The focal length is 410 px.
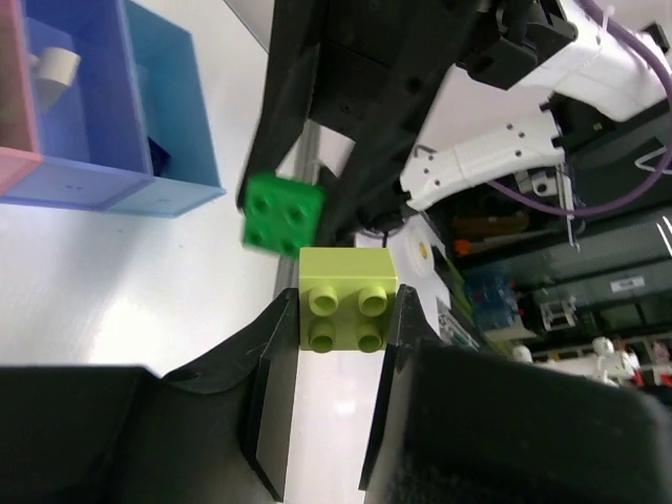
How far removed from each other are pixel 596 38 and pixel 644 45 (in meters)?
0.070

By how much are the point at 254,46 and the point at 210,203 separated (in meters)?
0.314

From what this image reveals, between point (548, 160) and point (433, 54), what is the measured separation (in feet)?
1.245

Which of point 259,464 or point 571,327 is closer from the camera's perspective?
point 259,464

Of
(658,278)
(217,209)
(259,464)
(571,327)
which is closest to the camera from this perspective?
(259,464)

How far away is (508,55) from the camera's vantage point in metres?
0.262

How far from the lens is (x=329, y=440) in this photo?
509 mm

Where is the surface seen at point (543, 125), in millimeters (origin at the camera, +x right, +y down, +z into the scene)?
(239, -150, 472)

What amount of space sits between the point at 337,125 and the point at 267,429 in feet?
0.612

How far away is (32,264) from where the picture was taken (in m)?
0.290

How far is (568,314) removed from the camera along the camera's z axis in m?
4.455

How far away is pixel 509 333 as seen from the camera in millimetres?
4329

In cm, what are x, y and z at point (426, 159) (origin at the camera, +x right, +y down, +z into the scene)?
(12.0, -12.7, 54.3)

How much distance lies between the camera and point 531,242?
161.19 inches

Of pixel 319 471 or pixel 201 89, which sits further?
pixel 319 471

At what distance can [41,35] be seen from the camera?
0.339 meters

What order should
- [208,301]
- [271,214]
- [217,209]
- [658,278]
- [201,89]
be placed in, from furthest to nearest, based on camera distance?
[658,278], [217,209], [208,301], [201,89], [271,214]

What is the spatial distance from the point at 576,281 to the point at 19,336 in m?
4.868

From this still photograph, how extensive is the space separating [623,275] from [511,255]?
1.118 m

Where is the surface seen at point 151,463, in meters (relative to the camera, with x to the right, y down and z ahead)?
(-0.018, 0.021, 0.041)

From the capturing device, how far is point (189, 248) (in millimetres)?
413

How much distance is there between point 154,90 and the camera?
1.370ft

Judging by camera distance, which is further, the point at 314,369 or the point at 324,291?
the point at 314,369
